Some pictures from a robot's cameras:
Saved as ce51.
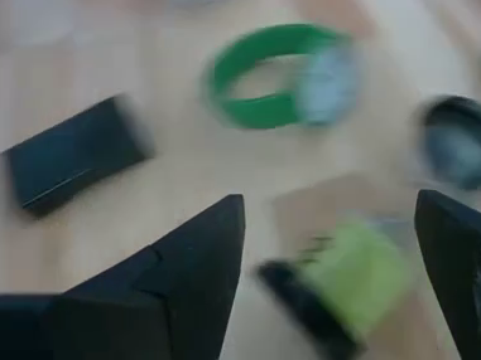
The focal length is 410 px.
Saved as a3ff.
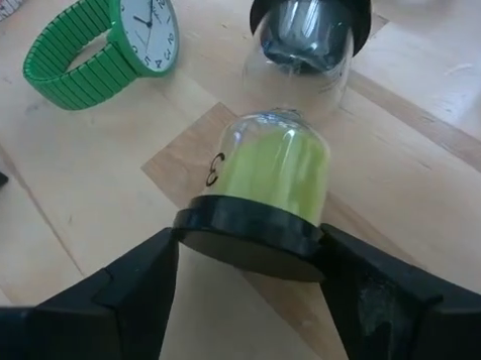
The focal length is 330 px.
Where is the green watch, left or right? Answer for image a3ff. Left.
